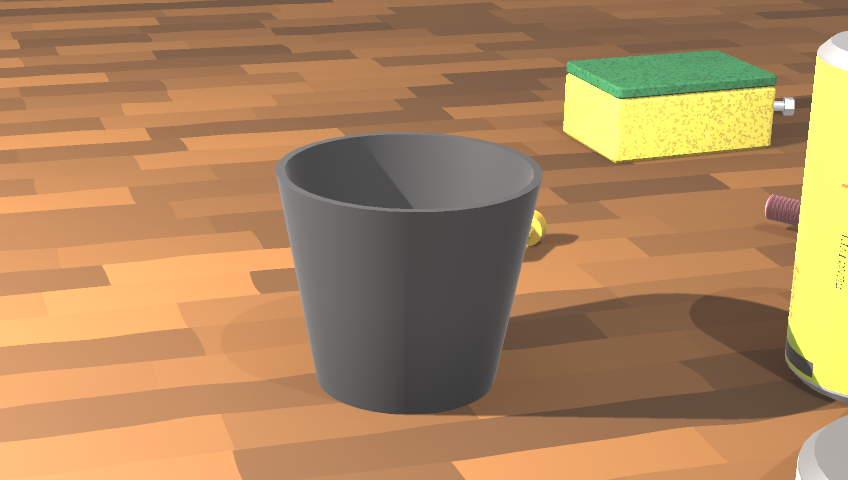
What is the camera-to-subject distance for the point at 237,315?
613 millimetres

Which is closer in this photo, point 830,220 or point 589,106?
point 830,220

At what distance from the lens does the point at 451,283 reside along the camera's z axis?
0.51 m

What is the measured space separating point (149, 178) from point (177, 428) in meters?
0.27

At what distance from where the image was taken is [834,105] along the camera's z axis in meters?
0.52

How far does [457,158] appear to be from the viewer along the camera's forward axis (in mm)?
576

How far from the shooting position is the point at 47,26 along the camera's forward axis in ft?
3.58

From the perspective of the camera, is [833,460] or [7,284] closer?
[833,460]

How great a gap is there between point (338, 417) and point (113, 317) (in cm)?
12.3

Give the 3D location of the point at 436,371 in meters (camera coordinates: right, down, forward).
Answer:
(0.004, 0.044, 0.528)

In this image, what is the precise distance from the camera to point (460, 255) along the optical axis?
0.51 meters

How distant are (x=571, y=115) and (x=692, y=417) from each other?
0.34 metres

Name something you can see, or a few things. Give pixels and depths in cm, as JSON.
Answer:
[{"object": "sponge", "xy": [668, 105], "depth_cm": 81.2}]

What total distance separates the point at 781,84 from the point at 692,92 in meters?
0.18

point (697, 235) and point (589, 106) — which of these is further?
point (589, 106)

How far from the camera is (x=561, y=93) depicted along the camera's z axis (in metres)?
0.95

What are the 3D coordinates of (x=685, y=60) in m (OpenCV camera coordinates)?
(0.142, -0.098, 0.858)

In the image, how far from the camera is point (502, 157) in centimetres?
56.4
